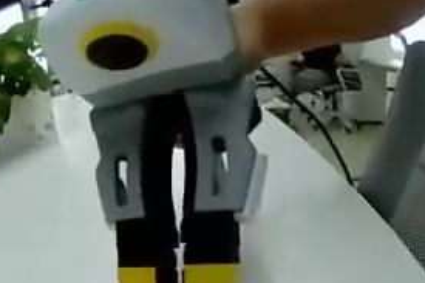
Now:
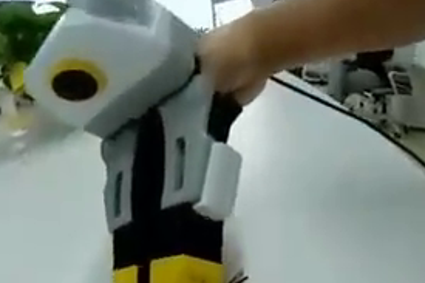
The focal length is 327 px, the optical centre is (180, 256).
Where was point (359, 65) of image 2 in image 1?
[306, 65]
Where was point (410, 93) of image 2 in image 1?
[359, 88]
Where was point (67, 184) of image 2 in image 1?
[0, 214]
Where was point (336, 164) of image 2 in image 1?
hidden
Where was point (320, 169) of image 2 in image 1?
hidden
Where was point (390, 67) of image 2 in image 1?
[339, 64]
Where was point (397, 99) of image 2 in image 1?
[347, 95]
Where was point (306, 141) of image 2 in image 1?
hidden
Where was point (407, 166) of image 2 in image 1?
[319, 166]
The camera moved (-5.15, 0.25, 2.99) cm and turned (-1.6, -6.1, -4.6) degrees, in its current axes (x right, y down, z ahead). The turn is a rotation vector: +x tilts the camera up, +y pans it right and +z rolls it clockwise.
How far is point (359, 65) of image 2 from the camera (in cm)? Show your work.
In image 1: (306, 65)
Lens distortion: too large to triangulate
Estimated depth ≈ 215.7 cm
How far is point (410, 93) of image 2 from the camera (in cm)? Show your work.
In image 1: (359, 88)
Lens distortion: too large to triangulate
Estimated depth ≈ 221.4 cm
